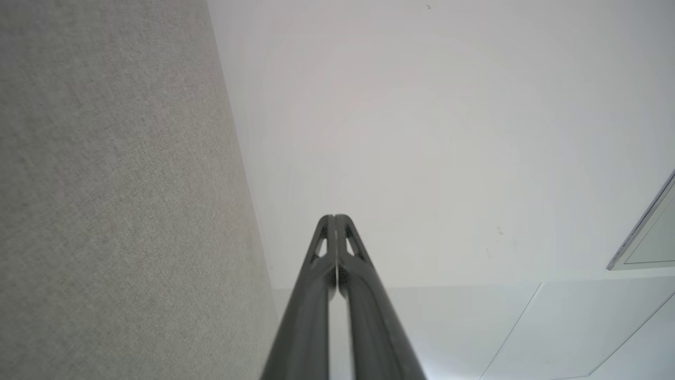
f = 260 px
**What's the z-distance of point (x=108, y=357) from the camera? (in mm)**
Somewhere near 157 mm.

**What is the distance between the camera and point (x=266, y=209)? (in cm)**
Roughly 69.5 cm from the viewpoint.

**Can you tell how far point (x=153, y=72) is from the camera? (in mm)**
About 200 mm.

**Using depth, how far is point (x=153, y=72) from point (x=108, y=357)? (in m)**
Approximately 0.201 m.

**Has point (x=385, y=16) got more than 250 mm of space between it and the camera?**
Yes

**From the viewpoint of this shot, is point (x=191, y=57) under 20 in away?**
Yes

